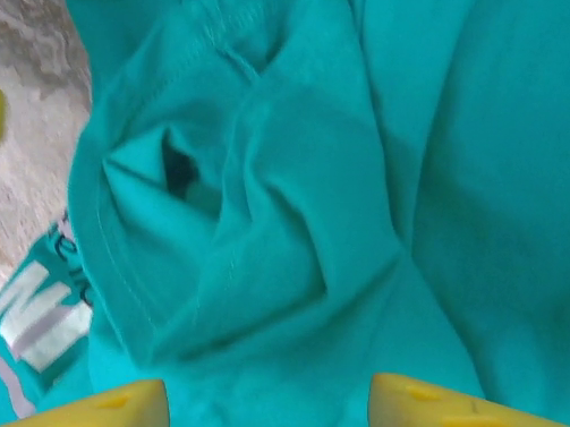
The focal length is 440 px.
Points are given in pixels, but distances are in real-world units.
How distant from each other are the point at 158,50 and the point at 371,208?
0.088 meters

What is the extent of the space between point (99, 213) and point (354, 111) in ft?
0.292

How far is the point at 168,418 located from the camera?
93mm

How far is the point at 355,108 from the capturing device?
0.495 ft

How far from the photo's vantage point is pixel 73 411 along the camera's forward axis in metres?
0.073

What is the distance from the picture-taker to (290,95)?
14.7 cm

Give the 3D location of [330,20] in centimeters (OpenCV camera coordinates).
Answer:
(1.5, -6.6, 15.4)

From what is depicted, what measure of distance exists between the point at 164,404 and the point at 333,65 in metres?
0.117

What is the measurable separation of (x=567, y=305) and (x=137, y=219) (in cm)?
14.4

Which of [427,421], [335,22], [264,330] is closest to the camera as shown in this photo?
[427,421]

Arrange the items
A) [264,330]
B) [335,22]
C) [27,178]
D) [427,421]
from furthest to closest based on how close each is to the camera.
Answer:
[27,178] → [335,22] → [264,330] → [427,421]

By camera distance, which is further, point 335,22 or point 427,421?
point 335,22

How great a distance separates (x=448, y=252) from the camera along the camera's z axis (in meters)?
0.157

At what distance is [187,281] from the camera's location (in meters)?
0.135

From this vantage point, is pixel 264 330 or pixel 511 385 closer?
pixel 264 330

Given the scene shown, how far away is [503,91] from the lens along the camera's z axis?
6.24 inches

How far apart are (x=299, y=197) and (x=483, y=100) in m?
0.079

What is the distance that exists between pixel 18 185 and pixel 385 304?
0.647ft

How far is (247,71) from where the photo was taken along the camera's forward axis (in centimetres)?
15.1

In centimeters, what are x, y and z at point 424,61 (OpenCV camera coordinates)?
(4.7, -5.1, 15.3)

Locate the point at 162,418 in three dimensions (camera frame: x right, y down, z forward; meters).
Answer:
(-0.025, 0.042, 0.088)

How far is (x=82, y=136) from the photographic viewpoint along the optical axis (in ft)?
0.445

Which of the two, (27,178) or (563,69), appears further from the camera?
(27,178)
